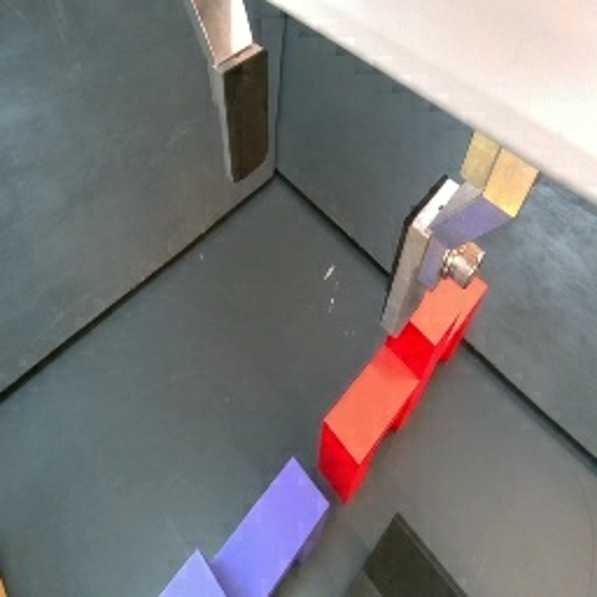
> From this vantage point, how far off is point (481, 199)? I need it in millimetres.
96 millimetres
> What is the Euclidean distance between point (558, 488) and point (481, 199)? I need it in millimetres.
271 millimetres
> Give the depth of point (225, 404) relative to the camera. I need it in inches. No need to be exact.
12 inches
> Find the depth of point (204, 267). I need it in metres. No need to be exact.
0.38 metres
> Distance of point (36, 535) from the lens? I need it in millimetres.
261 millimetres
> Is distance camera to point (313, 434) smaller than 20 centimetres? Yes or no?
no
